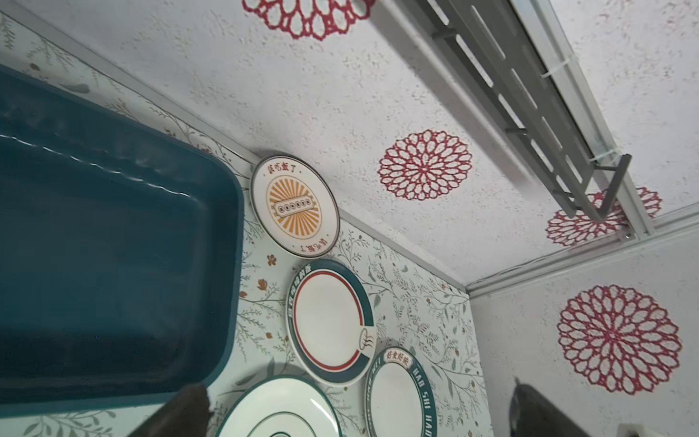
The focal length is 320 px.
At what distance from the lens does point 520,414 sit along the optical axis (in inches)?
3.37

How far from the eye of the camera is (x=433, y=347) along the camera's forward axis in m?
0.669

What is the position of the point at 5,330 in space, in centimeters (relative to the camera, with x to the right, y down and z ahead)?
(-27.9, 8.6, 26.6)

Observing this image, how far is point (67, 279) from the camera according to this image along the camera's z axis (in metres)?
0.303

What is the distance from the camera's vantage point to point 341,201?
0.665 meters

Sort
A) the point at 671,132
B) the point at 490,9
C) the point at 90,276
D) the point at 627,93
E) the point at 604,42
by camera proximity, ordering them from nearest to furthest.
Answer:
the point at 90,276 → the point at 490,9 → the point at 604,42 → the point at 627,93 → the point at 671,132

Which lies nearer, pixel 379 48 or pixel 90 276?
pixel 90 276

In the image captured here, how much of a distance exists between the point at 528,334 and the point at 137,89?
928 millimetres

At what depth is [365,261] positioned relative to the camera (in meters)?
0.626

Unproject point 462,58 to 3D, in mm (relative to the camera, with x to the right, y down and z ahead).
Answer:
(119, -157, 331)

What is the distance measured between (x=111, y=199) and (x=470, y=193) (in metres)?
0.580

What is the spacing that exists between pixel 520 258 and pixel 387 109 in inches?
22.30

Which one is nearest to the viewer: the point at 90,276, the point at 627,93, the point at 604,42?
the point at 90,276

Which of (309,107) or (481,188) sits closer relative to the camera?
(309,107)

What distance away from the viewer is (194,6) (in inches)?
15.60

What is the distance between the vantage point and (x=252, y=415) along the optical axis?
1.223 feet

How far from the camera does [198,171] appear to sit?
394mm

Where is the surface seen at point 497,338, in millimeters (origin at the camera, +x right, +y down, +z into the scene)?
(397, 302, 838)

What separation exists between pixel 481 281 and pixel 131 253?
0.844 metres

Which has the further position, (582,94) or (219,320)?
(582,94)

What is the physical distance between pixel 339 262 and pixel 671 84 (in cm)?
54.9

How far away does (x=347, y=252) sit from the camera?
1.971ft

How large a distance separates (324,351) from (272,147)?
0.330m
